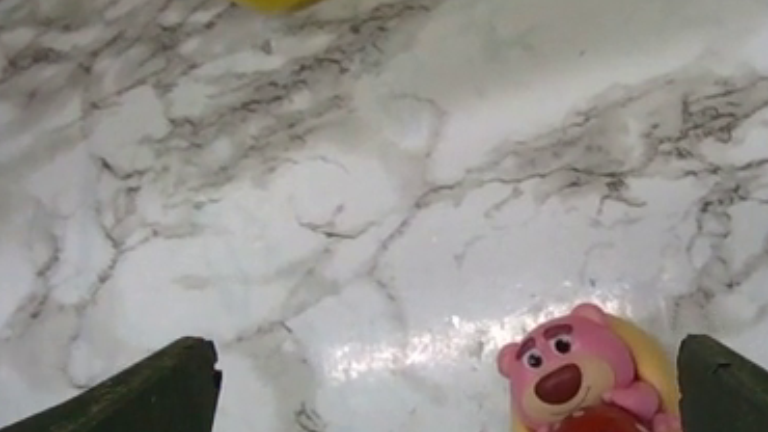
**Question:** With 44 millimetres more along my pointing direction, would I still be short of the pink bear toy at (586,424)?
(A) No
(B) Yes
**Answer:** A

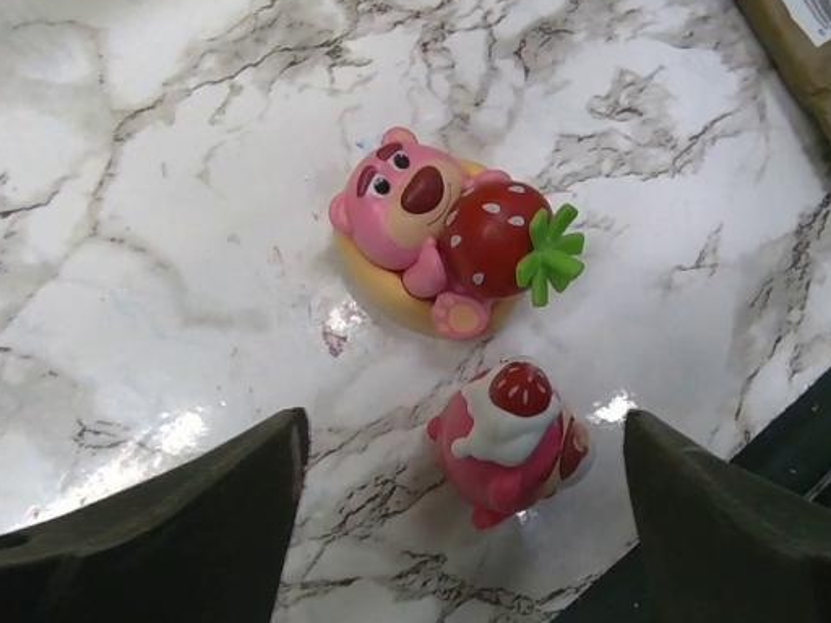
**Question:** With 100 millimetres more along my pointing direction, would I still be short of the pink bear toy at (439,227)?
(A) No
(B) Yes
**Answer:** A

